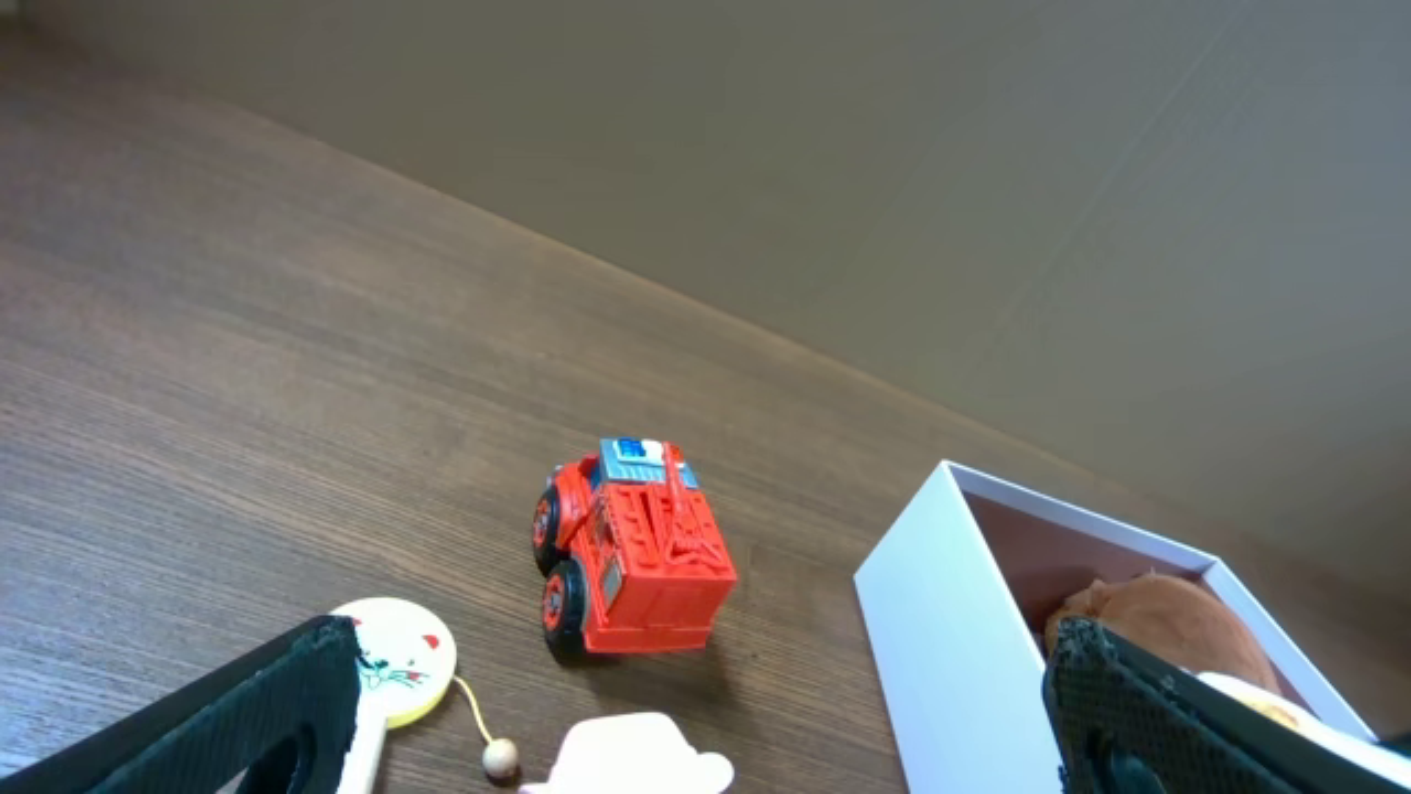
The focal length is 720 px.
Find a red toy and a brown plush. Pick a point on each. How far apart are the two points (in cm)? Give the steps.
Red toy: at (629, 548), depth ≈ 25.7 cm
Brown plush: at (1158, 609), depth ≈ 35.6 cm
Difference across the image ≈ 25.9 cm
Depth difference = 35.6 - 25.7 = 9.9 cm
Straight-line distance = √(difference across the image² + depth difference²) = √(25.9² + 9.9²) = 27.7 cm
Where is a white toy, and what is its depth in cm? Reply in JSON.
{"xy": [625, 753], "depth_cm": 22.0}
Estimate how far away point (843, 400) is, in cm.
58.8
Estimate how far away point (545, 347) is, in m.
0.470
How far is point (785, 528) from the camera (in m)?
0.418
